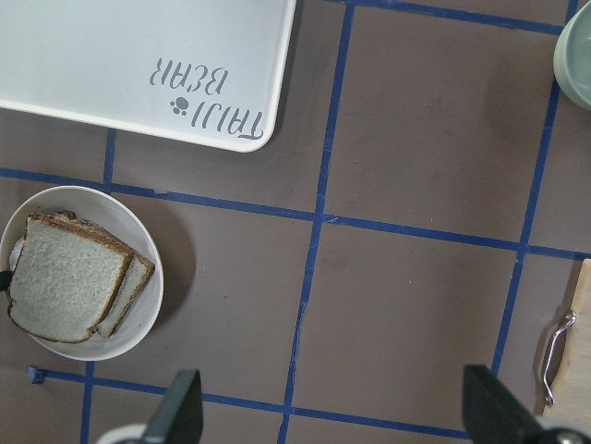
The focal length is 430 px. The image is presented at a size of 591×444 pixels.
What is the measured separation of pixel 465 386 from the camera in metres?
0.14

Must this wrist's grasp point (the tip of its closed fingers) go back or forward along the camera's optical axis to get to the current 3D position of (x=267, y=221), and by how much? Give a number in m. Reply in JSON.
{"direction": "forward", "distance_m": 0.332}

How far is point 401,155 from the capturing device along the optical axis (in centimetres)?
47.9

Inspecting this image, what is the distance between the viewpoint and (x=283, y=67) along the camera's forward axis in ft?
1.51

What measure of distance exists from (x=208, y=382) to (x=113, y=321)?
134 mm

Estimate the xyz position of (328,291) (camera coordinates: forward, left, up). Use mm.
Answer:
(501, -32, -85)

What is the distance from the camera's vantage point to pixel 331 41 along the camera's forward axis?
46.5 cm

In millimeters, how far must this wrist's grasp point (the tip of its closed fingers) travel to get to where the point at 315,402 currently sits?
395

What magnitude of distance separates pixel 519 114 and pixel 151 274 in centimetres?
44.9

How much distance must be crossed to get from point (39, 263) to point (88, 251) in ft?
0.18

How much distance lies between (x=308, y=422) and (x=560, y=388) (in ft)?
0.98

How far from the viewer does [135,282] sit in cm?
48.4

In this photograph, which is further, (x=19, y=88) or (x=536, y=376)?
(x=536, y=376)

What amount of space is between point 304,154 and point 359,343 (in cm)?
23.3

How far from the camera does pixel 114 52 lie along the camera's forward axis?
47.0cm

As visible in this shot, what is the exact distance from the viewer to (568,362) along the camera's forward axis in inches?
19.48

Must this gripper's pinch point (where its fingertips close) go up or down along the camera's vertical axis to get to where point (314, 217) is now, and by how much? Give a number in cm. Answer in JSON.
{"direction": "up", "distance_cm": 6.2}

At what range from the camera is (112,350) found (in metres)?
0.49

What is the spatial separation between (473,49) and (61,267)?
1.663 ft

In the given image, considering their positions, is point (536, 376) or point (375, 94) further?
point (536, 376)

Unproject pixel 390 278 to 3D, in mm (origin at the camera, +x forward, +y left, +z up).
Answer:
(497, -104, -69)

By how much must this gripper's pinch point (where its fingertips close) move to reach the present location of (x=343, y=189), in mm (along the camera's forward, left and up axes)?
(325, -38, 94)

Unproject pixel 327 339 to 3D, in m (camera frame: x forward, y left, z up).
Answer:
(0.508, -0.031, -0.142)

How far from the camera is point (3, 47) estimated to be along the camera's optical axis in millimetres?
473

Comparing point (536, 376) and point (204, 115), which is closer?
point (204, 115)
